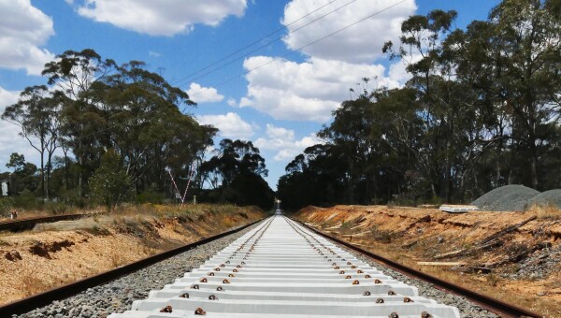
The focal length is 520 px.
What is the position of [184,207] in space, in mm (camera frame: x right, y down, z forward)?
(-6042, 3036, 33062)

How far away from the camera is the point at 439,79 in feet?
143

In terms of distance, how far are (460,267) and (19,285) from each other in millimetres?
7922

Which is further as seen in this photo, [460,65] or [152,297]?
[460,65]

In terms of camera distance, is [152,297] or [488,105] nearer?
[152,297]

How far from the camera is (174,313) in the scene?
4.55 metres

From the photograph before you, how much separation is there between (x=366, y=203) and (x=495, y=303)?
69.9 metres

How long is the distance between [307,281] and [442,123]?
41.7 metres

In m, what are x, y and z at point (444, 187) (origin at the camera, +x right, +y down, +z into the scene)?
(13.83, 2.40, 44.22)

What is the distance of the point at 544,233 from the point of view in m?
10.4

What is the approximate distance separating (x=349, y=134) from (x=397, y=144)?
506 inches

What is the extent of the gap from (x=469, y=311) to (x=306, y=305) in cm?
188

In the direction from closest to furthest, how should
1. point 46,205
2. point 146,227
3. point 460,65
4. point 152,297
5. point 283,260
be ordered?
point 152,297, point 283,260, point 146,227, point 46,205, point 460,65

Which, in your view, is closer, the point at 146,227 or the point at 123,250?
the point at 123,250

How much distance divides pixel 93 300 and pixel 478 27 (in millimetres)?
38953

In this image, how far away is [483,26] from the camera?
3844 centimetres

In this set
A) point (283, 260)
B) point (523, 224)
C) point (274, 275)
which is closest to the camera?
point (274, 275)

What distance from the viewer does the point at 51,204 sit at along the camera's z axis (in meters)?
32.4

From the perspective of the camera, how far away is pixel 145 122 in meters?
50.2

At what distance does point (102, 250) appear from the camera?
1226 centimetres

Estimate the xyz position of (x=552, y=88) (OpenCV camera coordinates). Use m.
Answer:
(17.19, -4.47, 33.19)

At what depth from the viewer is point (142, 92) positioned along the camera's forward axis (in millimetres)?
49594

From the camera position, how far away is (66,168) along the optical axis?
62125 millimetres
